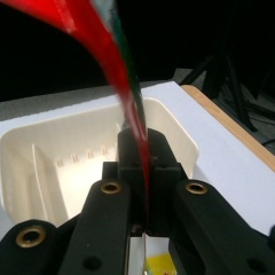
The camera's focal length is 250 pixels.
Prompt: Judging from the image, how far is the white tray seen at 11,166 from point 194,120? I need it in millimetres.
Response: roughly 337mm

Prompt: How far away from the viewer does the white tray seen at 11,166 sit? I need it in millimetres.
Response: roughly 312mm

Prompt: What's the camera's distance to point 194,120? I need it in millimetres.
Response: roughly 496mm

